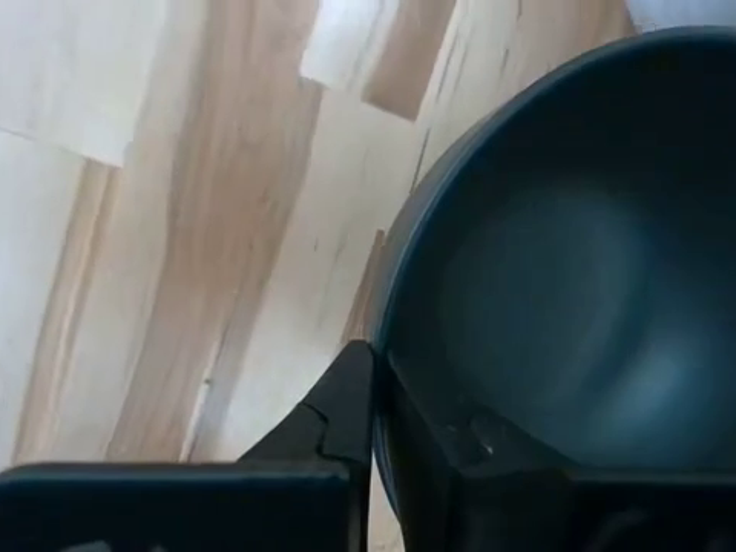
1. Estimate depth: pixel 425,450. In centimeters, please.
Looks like 7.2 cm.
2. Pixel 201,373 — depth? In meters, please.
Its depth is about 0.175 m.
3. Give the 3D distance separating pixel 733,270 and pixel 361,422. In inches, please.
Best guess: 5.5 in.
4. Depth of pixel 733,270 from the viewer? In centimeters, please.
I'd estimate 15.3 cm.
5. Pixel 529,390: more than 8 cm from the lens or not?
yes
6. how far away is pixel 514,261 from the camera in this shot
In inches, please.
Roughly 5.7 in.
